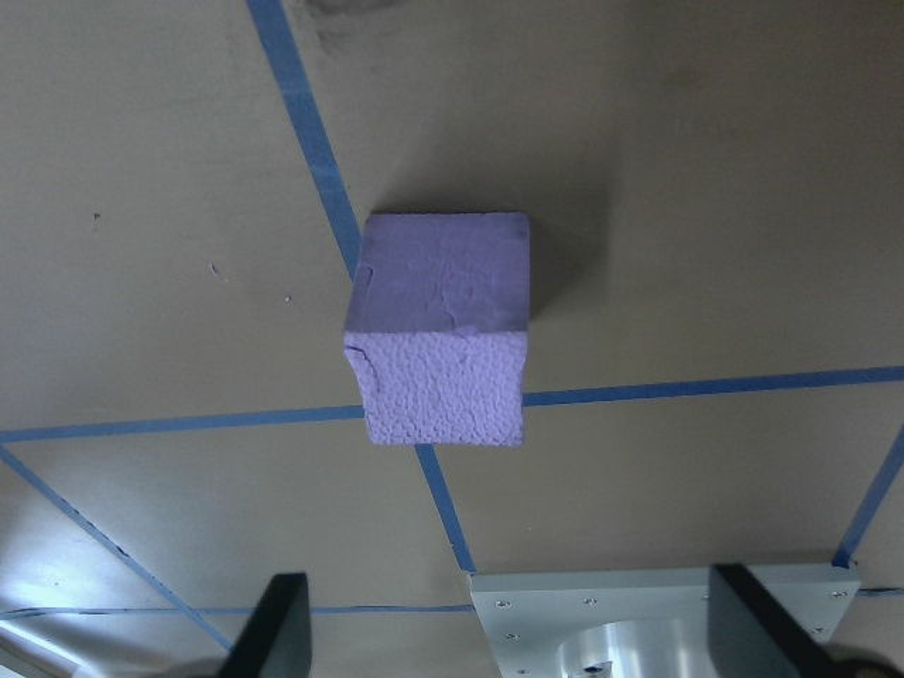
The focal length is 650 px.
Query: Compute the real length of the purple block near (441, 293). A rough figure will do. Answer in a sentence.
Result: I make the purple block near (441, 293) about 8 centimetres.
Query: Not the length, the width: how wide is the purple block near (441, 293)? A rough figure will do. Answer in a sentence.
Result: I'd estimate 5 centimetres.
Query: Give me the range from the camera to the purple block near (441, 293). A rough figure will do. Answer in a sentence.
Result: It's 21 centimetres away.
